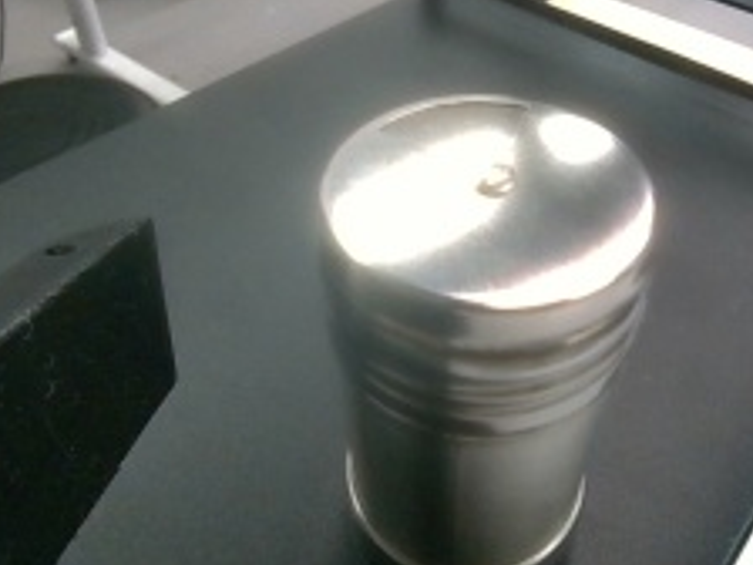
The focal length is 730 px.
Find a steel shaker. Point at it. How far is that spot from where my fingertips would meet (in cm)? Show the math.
Where the fingertips would meet: pixel (516, 232), depth ≈ 11.2 cm
Steel shaker: pixel (489, 193), depth ≈ 8.2 cm
Ahead = object depth - fingertip depth = 8.2 - 11.2 = -3.0 cm
Right of the fingertips ≈ -0.6 cm
Down from the fingertips ≈ -0.5 cm
Straight-line distance = sqrt(ahead^2 + right^2 + down^2) = sqrt((-3.0)^2 + (-0.6)^2 + (-0.5)^2) = 3.1 cm
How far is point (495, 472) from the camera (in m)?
0.09
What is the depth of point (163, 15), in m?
1.92
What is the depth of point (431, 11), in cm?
28.6
